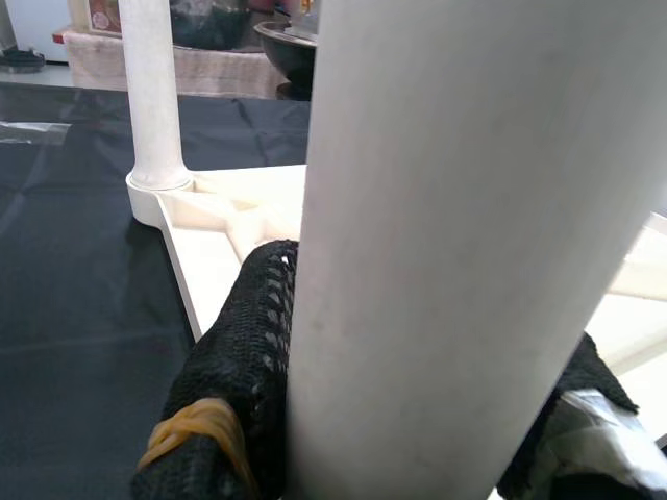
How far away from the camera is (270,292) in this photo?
69 mm

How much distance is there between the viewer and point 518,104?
2.11 inches

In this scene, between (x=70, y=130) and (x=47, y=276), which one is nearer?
(x=47, y=276)

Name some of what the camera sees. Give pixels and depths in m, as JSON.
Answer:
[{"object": "white table leg", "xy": [438, 240], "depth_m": 0.059}]

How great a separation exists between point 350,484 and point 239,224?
0.282 meters

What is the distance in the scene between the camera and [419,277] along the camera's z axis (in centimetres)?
6.0

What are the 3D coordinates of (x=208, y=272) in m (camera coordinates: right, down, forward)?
(-0.092, 0.018, 0.297)

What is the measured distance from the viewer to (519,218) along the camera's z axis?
0.057 m

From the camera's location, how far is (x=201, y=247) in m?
0.319

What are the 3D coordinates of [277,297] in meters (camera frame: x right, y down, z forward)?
(-0.010, 0.008, 0.069)

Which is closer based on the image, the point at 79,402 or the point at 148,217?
the point at 79,402

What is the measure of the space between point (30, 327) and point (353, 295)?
0.260 metres

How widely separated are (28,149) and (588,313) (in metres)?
0.517

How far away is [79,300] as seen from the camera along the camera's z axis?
0.266 meters

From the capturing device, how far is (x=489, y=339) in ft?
0.200

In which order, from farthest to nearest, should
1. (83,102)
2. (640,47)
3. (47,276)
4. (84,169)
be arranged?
(83,102) > (84,169) > (47,276) > (640,47)

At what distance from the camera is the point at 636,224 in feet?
0.207

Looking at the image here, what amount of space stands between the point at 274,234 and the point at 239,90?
0.881 m
